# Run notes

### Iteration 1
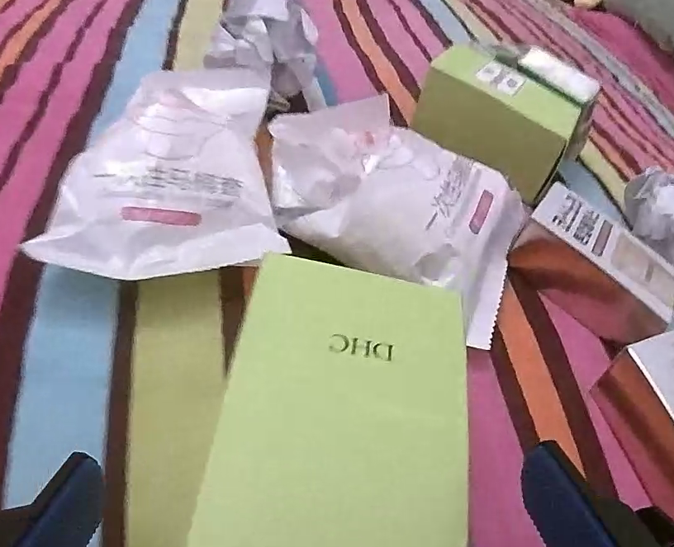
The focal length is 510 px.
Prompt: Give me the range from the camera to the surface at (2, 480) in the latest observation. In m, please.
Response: 0.116 m


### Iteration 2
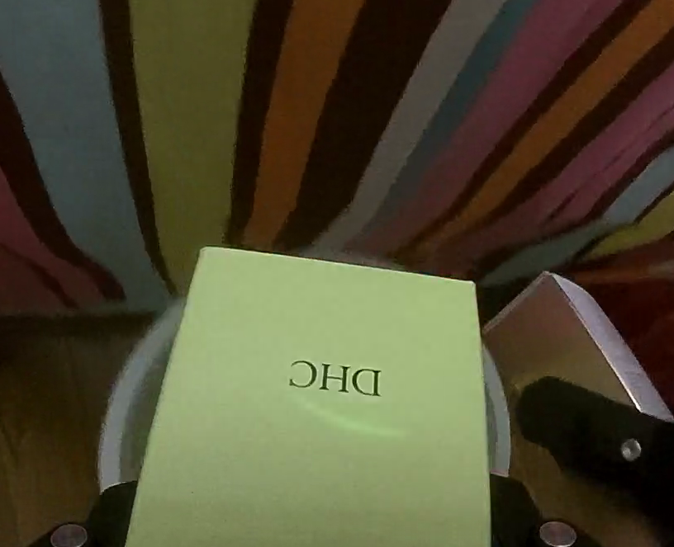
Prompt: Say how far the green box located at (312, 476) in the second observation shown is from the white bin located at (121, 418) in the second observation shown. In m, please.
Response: 0.203 m

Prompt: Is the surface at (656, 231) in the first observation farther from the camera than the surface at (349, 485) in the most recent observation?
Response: yep


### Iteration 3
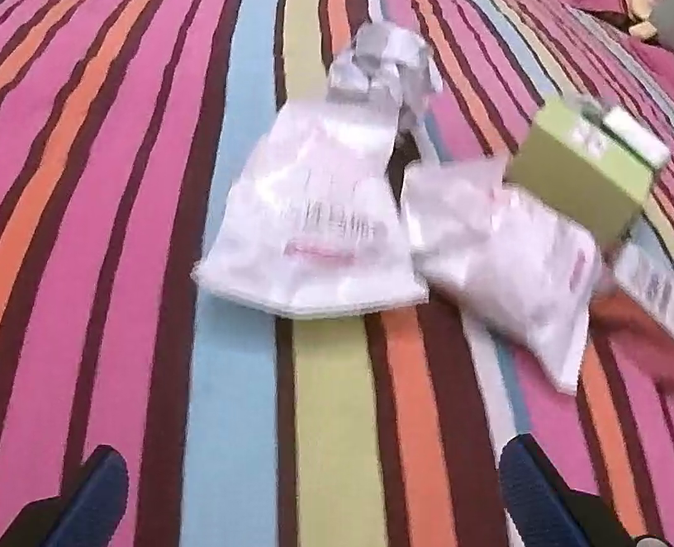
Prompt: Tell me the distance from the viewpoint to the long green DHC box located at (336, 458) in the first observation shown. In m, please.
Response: 0.095 m

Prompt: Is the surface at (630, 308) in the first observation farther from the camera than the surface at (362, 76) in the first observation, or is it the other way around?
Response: the surface at (362, 76) in the first observation

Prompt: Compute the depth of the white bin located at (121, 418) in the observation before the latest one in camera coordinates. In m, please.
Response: 0.234 m

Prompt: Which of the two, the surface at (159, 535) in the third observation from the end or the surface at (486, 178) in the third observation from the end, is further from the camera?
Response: the surface at (486, 178) in the third observation from the end

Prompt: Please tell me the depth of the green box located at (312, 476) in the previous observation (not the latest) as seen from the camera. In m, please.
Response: 0.067 m

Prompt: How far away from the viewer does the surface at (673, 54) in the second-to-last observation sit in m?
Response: 0.131 m

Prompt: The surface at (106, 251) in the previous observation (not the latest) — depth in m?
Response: 0.216 m

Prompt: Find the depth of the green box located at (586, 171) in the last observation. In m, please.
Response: 0.264 m

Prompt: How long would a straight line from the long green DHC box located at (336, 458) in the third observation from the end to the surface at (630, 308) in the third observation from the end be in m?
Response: 0.160 m

